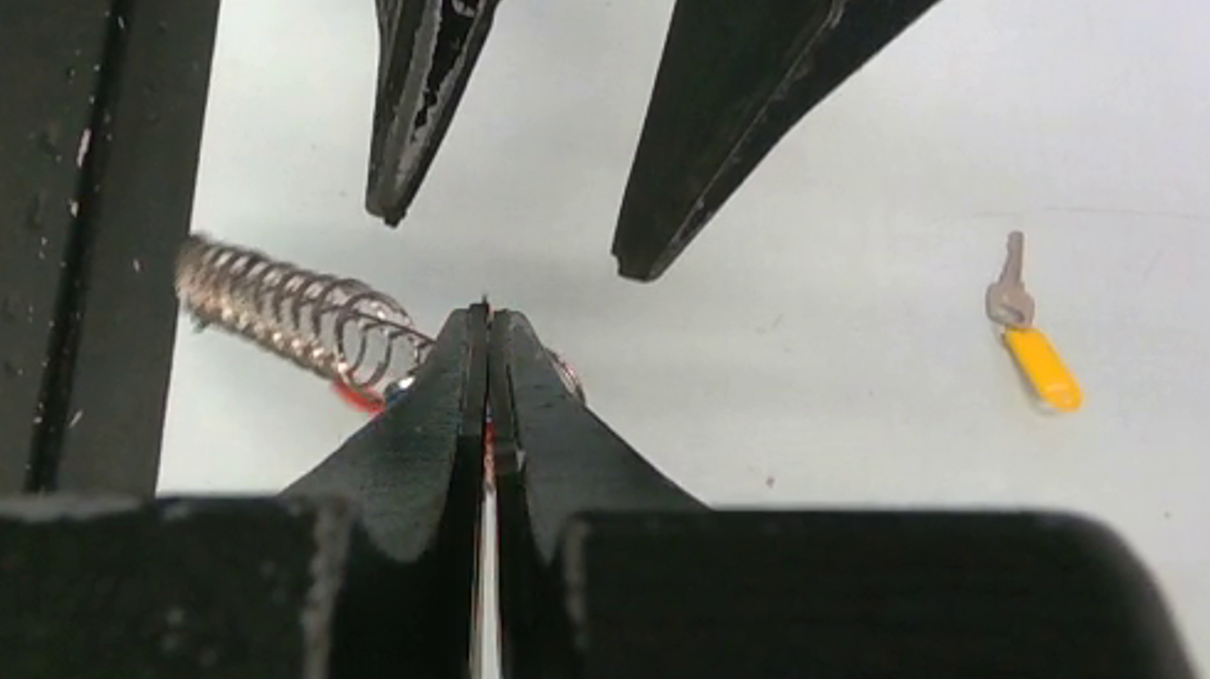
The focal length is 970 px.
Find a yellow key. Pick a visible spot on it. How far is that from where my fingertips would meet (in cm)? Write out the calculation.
Where the fingertips would meet: at (489, 329), depth ~ 14.9 cm
Yellow key: at (1038, 356), depth ~ 45.5 cm
Ahead = object depth - fingertip depth = 45.5 - 14.9 = 30.6 cm
Right of the fingertips ~ 25.8 cm
Down from the fingertips ~ 4.8 cm
Distance = sqrt(ahead**2 + right**2 + down**2) = sqrt(30.6**2 + 25.8**2 + 4.8**2) = 40.3 cm
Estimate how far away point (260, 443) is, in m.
0.36
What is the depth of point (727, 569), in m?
0.03
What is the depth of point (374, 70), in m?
0.41
